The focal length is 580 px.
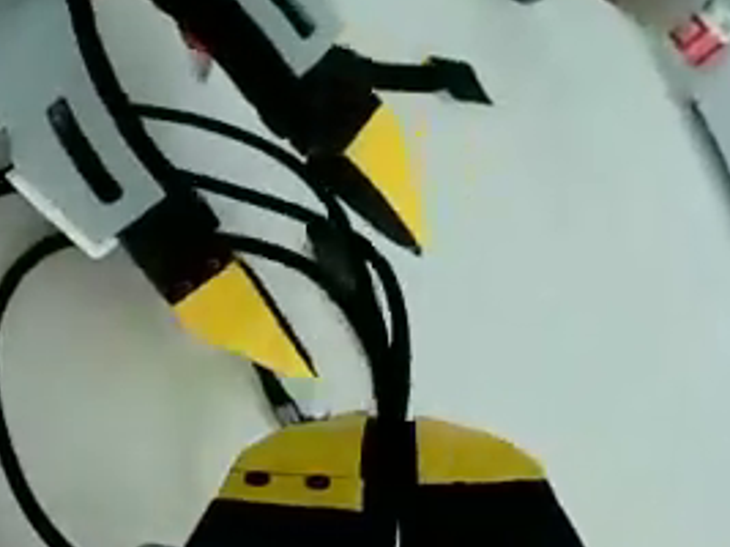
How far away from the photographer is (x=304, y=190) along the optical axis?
0.234m

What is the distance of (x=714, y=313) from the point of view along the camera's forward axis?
41.6 cm

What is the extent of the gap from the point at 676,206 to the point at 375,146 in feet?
1.343

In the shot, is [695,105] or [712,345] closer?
[712,345]

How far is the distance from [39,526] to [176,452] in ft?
0.162

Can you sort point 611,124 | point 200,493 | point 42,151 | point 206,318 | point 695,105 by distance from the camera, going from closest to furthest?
point 42,151 → point 206,318 → point 200,493 → point 611,124 → point 695,105

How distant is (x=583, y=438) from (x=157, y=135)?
0.235 meters

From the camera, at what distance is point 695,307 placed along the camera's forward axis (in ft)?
1.307

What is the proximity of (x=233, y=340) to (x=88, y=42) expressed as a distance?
0.080 metres

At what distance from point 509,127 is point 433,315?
0.531 feet

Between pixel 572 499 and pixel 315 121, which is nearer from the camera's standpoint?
pixel 315 121

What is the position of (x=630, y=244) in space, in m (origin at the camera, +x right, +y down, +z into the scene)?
(0.185, -0.014, 0.377)

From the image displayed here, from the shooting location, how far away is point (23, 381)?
145 mm

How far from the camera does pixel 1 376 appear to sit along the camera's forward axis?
141 millimetres

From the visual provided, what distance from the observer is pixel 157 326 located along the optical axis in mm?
177

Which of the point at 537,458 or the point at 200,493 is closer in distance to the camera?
the point at 200,493

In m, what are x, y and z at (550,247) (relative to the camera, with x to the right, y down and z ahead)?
(0.105, -0.012, 0.317)

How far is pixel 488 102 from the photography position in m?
0.341

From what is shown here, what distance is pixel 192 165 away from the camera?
0.208m

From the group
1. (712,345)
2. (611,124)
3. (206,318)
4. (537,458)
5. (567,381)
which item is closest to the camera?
(206,318)

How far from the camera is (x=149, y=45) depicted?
0.708 ft

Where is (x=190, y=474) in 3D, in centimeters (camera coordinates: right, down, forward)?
(-5.2, 6.3, 16.4)

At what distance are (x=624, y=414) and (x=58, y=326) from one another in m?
0.275
